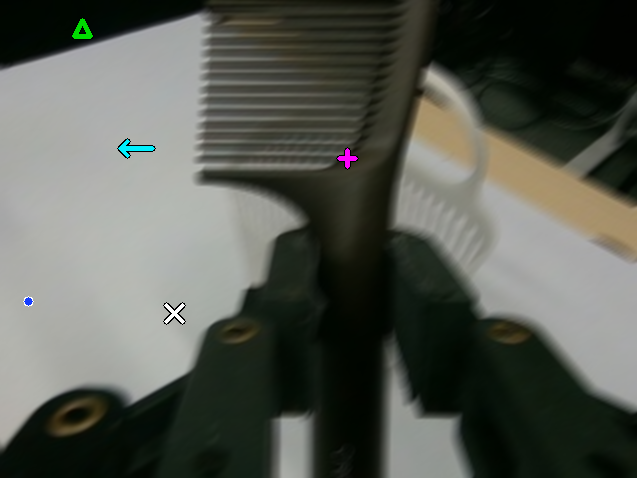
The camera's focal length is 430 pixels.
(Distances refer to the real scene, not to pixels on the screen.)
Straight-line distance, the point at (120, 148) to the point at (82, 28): 421 millimeters.
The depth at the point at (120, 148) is 380 millimeters.
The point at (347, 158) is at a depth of 79 millimeters.
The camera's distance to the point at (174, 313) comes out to 273 millimeters.
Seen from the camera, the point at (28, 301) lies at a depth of 274 millimeters.
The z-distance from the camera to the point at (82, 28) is 663 millimeters.
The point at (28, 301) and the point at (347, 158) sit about 278 millimeters from each other.
